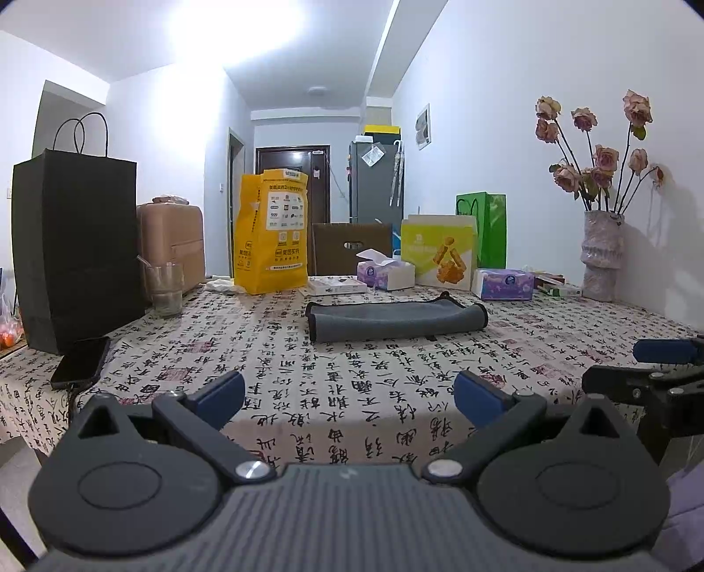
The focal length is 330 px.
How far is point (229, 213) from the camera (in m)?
3.68
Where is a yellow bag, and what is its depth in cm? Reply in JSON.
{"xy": [270, 236], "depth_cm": 77.0}
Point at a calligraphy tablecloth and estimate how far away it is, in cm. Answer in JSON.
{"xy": [378, 396], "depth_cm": 32.5}
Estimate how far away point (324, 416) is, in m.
0.29
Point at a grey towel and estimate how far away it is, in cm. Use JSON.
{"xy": [398, 321], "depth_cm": 49.0}
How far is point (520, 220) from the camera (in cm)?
129.6
